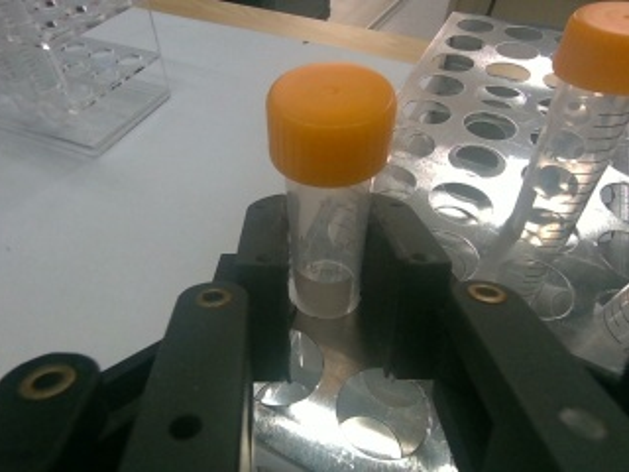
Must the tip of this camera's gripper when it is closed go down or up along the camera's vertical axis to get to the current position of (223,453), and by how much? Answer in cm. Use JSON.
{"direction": "down", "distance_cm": 1.6}

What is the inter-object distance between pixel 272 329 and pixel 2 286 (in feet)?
0.59

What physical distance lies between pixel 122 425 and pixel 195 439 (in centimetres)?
2.1

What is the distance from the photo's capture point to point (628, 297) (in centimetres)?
10.3

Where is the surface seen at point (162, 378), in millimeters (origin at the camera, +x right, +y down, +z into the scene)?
(-19, 18, 54)

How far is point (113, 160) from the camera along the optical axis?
0.26 meters

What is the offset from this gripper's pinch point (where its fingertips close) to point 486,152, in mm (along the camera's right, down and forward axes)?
(56, -35, 38)

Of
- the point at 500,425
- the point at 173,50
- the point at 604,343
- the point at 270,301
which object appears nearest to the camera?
the point at 500,425

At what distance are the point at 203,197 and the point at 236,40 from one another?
8.14 inches

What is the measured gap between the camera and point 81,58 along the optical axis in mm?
255

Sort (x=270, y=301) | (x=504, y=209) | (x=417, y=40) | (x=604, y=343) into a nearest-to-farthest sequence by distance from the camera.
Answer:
(x=270, y=301), (x=604, y=343), (x=504, y=209), (x=417, y=40)

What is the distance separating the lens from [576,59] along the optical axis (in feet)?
0.29

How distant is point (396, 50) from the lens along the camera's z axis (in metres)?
0.42

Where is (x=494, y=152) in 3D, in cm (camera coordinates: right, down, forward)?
(6.2, -2.9, 15.1)

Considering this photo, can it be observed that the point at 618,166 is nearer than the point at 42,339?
Yes

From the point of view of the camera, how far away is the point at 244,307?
0.07 metres

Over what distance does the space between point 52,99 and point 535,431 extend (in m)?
0.28

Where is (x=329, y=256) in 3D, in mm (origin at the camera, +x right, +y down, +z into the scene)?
(3, 4, 85)

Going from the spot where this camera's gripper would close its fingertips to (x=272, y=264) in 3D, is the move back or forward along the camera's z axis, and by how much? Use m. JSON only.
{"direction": "back", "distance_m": 0.037}

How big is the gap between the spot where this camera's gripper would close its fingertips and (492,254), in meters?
0.05

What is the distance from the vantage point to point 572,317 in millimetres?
105

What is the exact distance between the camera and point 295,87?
66mm

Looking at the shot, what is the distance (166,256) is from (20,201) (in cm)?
9.9

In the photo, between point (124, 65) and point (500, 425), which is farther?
point (124, 65)

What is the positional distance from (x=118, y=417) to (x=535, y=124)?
0.542ft

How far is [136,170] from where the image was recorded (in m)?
0.25

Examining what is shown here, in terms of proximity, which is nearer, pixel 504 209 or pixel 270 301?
pixel 270 301
